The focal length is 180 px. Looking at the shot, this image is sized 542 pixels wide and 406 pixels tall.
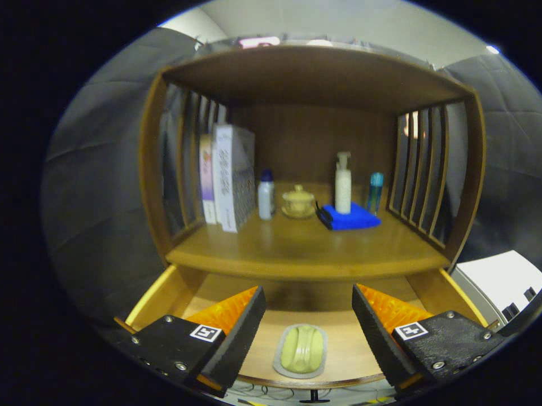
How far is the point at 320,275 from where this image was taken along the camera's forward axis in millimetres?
246

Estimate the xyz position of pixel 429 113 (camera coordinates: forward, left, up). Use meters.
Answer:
(0.257, -0.350, 0.254)

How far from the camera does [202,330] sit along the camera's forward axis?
0.07 meters

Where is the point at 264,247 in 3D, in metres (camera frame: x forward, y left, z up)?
(0.333, 0.014, -0.093)

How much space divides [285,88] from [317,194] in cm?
36.7

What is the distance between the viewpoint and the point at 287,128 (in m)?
0.51

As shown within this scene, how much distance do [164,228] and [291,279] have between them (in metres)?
0.24

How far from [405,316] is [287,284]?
323 millimetres

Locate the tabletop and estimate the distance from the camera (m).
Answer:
(307, 254), 0.304 m

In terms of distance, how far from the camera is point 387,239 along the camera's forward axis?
331 millimetres

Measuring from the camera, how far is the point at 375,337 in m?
0.06

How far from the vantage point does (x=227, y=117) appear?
0.50m

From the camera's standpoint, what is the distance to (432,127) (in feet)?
0.86

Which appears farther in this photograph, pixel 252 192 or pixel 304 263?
pixel 252 192

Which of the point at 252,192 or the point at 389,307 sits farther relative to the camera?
the point at 252,192

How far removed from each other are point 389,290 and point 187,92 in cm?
65.4

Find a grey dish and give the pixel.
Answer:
(301, 351)

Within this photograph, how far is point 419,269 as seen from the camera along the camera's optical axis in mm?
217

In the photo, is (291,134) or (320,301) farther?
(291,134)
